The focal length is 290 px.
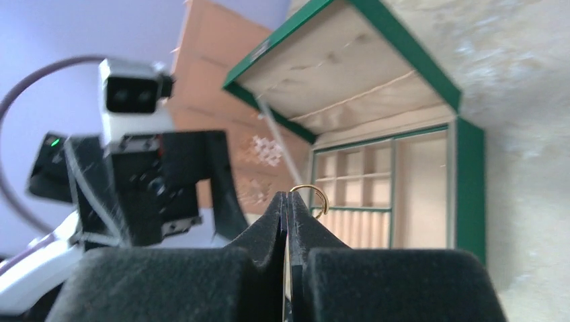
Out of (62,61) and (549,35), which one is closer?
(549,35)

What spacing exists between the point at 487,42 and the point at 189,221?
0.380 meters

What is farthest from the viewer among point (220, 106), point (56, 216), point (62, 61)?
point (56, 216)

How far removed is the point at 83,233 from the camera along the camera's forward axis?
22.0cm

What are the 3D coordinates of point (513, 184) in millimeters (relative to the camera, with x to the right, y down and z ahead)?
(220, 19, 285)

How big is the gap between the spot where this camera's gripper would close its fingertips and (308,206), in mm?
301

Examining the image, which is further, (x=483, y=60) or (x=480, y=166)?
(x=483, y=60)

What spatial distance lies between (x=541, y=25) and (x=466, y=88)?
0.277ft

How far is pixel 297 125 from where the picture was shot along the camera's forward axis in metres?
0.450

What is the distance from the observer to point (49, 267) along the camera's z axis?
0.354 m

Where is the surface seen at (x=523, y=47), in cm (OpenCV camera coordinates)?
(24.2, -12.2, 29.9)

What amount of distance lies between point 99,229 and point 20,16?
61.3 cm

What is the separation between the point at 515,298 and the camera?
0.267 m

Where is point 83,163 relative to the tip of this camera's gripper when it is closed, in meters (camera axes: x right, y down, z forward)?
(-0.150, -0.017, 0.061)

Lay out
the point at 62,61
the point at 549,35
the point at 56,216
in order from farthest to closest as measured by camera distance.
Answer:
1. the point at 56,216
2. the point at 62,61
3. the point at 549,35

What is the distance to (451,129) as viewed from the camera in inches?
11.26

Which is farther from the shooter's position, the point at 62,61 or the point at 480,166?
the point at 62,61

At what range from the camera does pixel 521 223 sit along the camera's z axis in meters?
0.274

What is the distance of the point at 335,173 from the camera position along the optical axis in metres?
0.419

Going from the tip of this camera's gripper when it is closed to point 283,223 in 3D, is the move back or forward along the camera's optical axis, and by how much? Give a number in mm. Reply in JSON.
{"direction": "back", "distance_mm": 51}

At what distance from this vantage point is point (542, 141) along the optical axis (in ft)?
0.891

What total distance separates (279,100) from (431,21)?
9.30 inches

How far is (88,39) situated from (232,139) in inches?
16.49

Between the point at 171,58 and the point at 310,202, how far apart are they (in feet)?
1.703

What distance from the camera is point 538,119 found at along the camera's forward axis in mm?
277

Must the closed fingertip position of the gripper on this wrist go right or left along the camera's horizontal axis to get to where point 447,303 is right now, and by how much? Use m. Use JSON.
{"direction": "right", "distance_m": 0.018}

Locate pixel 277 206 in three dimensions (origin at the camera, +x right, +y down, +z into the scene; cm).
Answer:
(-0.5, 1.6, 11.6)
